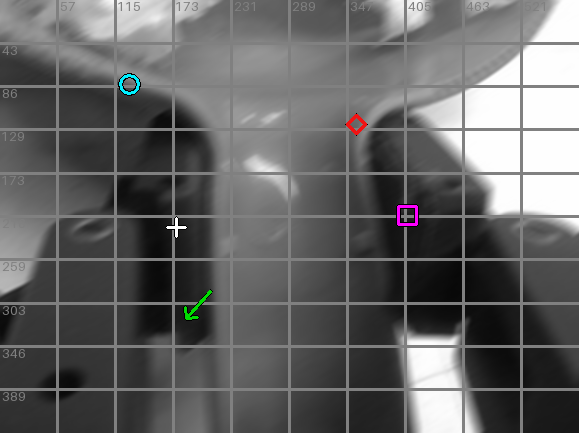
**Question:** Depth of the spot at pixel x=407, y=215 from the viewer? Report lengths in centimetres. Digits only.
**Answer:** 8.4

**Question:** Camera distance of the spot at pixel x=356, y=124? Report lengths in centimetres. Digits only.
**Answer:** 9.9

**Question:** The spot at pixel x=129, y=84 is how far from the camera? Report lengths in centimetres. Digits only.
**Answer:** 8.7

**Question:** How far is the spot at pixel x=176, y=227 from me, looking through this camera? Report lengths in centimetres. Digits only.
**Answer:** 7.6

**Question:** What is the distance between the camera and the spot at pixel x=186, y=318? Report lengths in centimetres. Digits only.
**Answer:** 8.1

